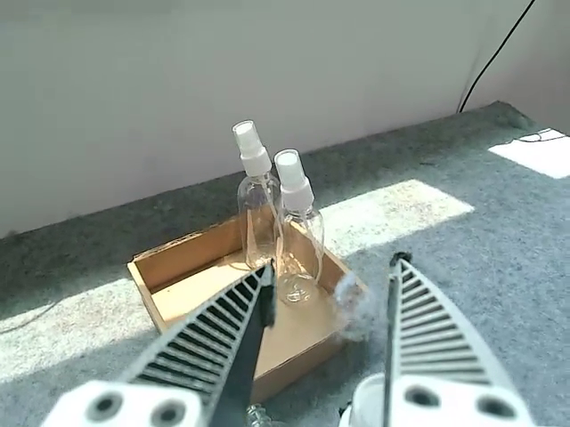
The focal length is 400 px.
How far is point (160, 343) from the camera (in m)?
0.095
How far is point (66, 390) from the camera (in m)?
0.301
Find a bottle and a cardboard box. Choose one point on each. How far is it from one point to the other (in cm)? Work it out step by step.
Bottle: at (301, 230), depth ≈ 31.4 cm
Cardboard box: at (176, 275), depth ≈ 38.3 cm
Gap in the image plane ≈ 12.4 cm
Depth gap = 38.3 − 31.4 = 6.9 cm
Total distance = √(gap in the image plane² + depth gap²) = √(12.4² + 6.9²) = 14.2 cm
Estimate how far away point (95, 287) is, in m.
0.377
